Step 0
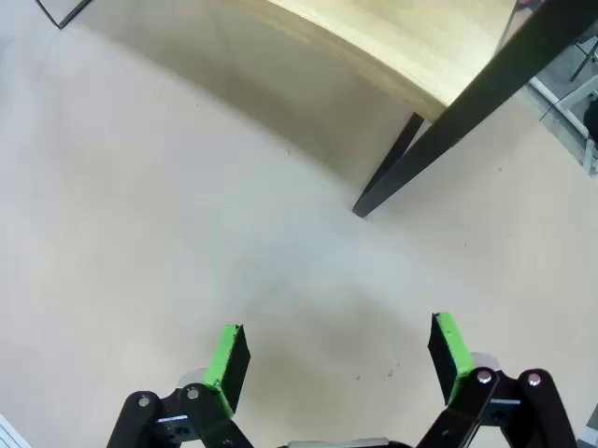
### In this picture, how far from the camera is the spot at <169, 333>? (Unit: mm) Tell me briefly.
254 mm.

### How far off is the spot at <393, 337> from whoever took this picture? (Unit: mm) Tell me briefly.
The camera is 253 mm from the spot at <393, 337>.

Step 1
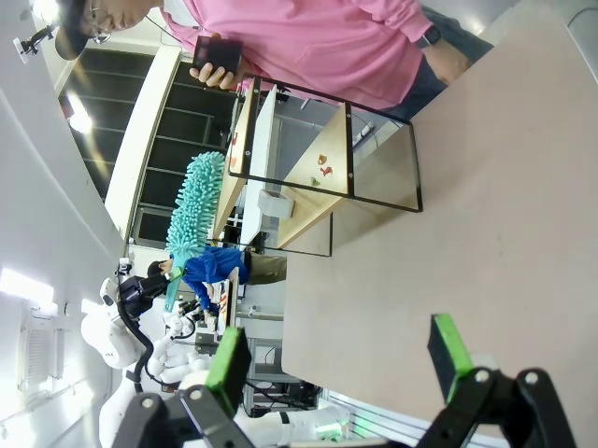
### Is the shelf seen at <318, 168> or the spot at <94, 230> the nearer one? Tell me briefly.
The shelf seen at <318, 168>.

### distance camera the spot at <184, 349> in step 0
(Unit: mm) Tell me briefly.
254 mm, roughly.

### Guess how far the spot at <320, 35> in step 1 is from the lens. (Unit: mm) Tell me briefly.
That's 592 mm.

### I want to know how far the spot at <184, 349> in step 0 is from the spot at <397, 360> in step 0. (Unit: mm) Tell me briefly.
Straight line: 170 mm.

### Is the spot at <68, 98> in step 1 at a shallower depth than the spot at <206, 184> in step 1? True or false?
false

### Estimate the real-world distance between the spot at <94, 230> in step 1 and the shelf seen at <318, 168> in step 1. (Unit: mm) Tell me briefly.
Straight line: 3726 mm.

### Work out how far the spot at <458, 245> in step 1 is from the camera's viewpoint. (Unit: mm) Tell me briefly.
It's 500 mm away.

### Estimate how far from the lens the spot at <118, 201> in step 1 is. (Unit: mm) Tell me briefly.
Its depth is about 4762 mm.

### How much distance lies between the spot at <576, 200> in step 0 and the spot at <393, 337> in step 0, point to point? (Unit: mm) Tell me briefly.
251 mm

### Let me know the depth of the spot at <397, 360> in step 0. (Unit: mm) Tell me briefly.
About 251 mm from the camera.

